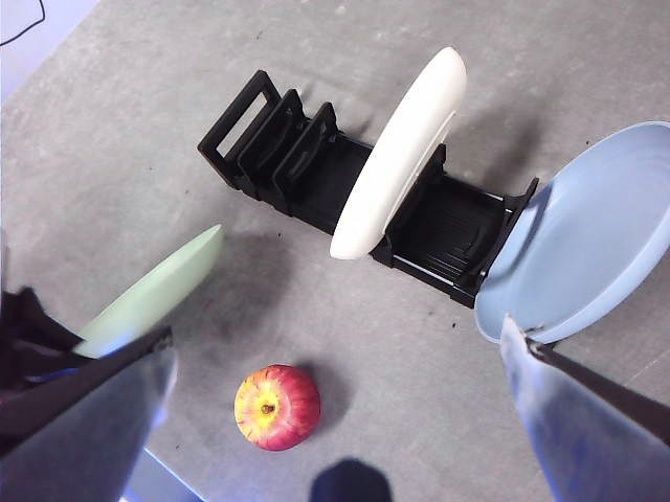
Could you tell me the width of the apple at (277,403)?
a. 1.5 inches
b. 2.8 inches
b.
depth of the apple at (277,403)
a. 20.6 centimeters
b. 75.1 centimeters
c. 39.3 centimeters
c.
